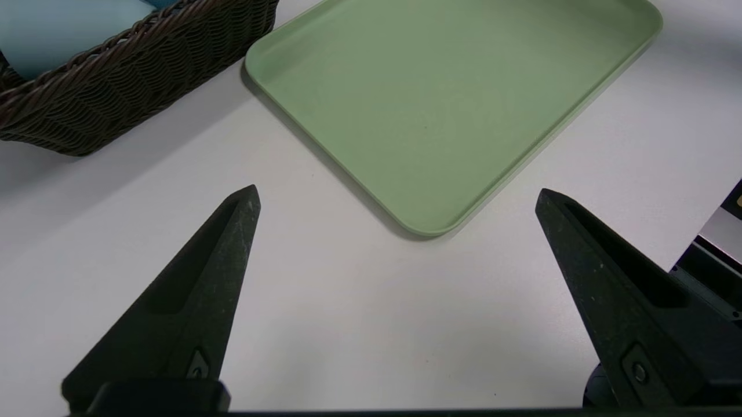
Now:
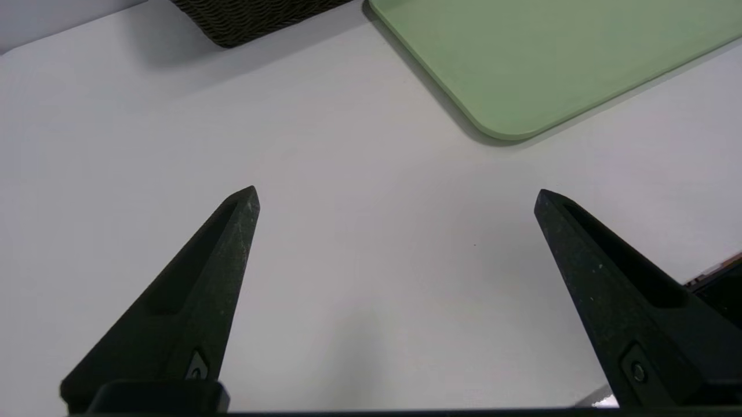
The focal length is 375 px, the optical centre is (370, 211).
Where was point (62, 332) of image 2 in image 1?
out of view
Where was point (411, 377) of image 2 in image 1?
out of view
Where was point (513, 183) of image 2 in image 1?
[444, 278]
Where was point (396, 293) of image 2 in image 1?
out of view
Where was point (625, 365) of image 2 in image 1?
on the gripper
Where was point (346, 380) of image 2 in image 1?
out of view
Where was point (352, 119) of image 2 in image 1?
[264, 232]
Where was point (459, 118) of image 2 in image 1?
[377, 210]
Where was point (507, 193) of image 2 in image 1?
[441, 291]
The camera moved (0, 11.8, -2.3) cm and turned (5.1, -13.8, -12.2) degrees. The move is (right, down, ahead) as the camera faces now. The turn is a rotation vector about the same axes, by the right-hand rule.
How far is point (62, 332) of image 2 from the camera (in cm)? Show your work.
Match in image 1: out of view, so can't triangulate
Depth ≈ 27.0 cm
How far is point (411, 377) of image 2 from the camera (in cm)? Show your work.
Match in image 1: out of view, so can't triangulate
Depth ≈ 23.0 cm
